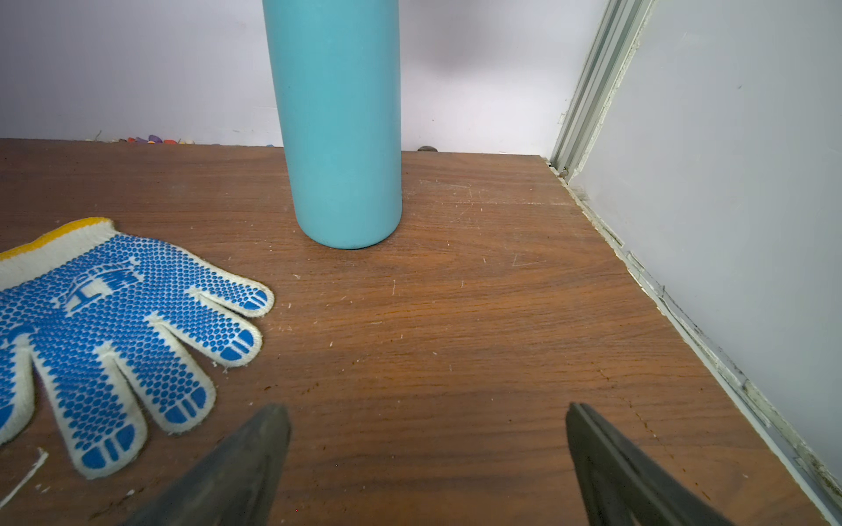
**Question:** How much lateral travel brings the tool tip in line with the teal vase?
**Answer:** Left: 5.7 cm

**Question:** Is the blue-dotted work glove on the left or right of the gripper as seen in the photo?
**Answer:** Left

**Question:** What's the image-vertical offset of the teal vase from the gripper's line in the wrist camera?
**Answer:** Up: 6.7 cm

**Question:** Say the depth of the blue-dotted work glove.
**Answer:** 18.8 cm

